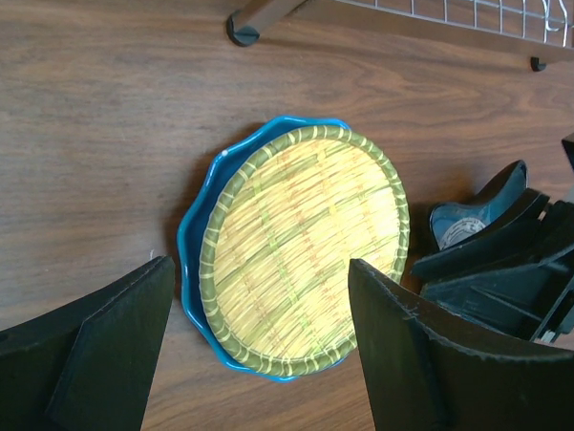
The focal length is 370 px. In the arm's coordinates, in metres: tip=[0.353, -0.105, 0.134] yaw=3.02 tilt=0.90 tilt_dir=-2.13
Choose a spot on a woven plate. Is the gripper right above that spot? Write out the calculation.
Woven plate: at (316, 201)
Spot straight below the gripper: (205, 241)
Gap right in the image ≈ 0.086 m
Gap up in the image ≈ 0.021 m
Image right, in the arm's axes = (cos(yaw), sin(yaw)) = (cos(3.02), sin(3.02)) = (-0.993, 0.121)
Image up, in the arm's axes = (-sin(yaw), cos(yaw)) = (-0.121, -0.993)
Move = gap right × image right + gap up × image up = 0.086 × (-0.993, 0.121) + 0.021 × (-0.121, -0.993) = (-0.088, -0.010) m
New position = tip + move = (0.353, -0.105) + (-0.088, -0.010) = (0.265, -0.115) m
Distance to move = √((-0.088)² + (-0.010)²) = 0.089 m
Lined up (within 0.02 m)? 0.089 ≥ 0.02, so no
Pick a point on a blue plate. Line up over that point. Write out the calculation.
Blue plate: at (229, 161)
Spot straight below the gripper: (205, 241)
Gap right in the image ≈ 0.022 m
Gap up in the image ≈ 0.047 m
Image right, in the arm's axes = (cos(yaw), sin(yaw)) = (cos(3.02), sin(3.02)) = (-0.993, 0.121)
Image up, in the arm's axes = (-sin(yaw), cos(yaw)) = (-0.121, -0.993)
Move = gap right × image right + gap up × image up = 0.022 × (-0.993, 0.121) + 0.047 × (-0.121, -0.993) = (-0.028, -0.044) m
New position = tip + move = (0.353, -0.105) + (-0.028, -0.044) = (0.325, -0.149) m
Distance to move = √((-0.028)² + (-0.044)²) = 0.052 m
Lined up to begin with (within 0.02 m)? 0.052 ≥ 0.02, so no
